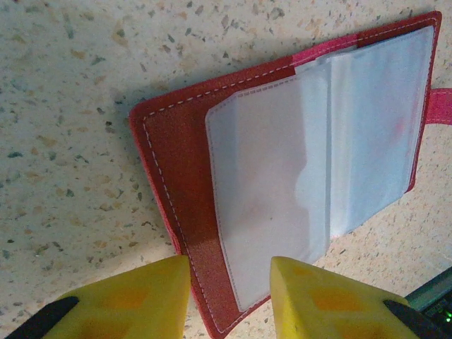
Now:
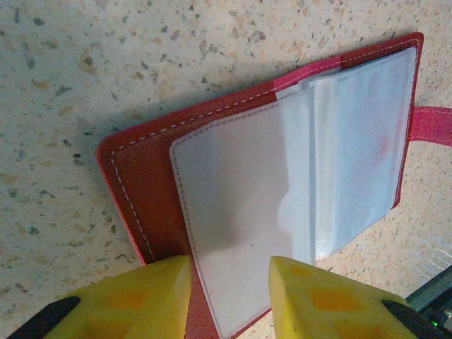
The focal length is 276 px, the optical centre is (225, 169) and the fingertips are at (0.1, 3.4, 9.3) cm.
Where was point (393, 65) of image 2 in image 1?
[409, 44]
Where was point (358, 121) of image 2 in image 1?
[374, 99]
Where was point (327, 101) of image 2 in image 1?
[343, 77]
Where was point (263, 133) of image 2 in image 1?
[281, 107]
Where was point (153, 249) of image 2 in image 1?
[179, 216]
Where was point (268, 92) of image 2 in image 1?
[288, 66]
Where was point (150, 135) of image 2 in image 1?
[178, 103]
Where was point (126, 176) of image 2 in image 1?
[156, 142]
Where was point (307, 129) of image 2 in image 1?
[324, 105]
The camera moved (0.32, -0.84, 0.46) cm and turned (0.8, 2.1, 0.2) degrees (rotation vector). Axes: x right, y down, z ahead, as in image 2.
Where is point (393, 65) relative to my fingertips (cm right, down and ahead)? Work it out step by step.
Match in image 1: (409, 44)
Lens distortion: small
Corrected for the turn = (409, 44) rotated by (-0.8, -2.1, -0.2) degrees = (393, 51)
Shift in y = 51 − 65 = -14 px
Pixels from centre = 51 − 169 = -118 px
Depth = (focal length × move down − pixels from centre × move ahead) / shift = (276 × (-0.84) − (-118) × 0.46) / (-14) = (-231.84 − (-54.28)) / (-14) = -177.56 / (-14) = 12.7 cm
Right of the camera = (x − centre x) × depth / focal length = (393 − 225) × 12.7 / 276 = 7.7 cm
Down from the camera = (y − centre y) × depth / focal length = (65 − 169) × 12.7 / 276 = -4.8 cm
Offset = (right, down, depth) − fingertips = (7.7, -4.8, 12.7) − (0.1, 3.4, 9.3) = (7.6, -8.2, 3.4) cm
Is that point where the fingertips would close? no
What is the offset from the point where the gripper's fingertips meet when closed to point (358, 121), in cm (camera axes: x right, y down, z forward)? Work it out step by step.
Match in image 1: (374, 99)
Lens distortion: small
Corrected for the turn = (374, 99) rotated by (-0.8, -2.1, -0.2) degrees = (360, 104)
Shift in y = 104 − 121 = -17 px
Pixels from centre = 104 − 169 = -65 px
Depth = (focal length × move down − pixels from centre × move ahead) / shift = (276 × (-0.84) − (-65) × 0.46) / (-17) = (-231.84 − (-29.9)) / (-17) = -201.94 / (-17) = 11.9 cm
Right of the camera = (x − centre x) × depth / focal length = (358 − 225) × 11.9 / 276 = 5.7 cm
Down from the camera = (y − centre y) × depth / focal length = (121 − 169) × 11.9 / 276 = -2.1 cm
Offset = (right, down, depth) − fingertips = (5.7, -2.1, 11.9) − (0.1, 3.4, 9.3) = (5.6, -5.5, 2.6) cm
Is that point where the fingertips would close? no
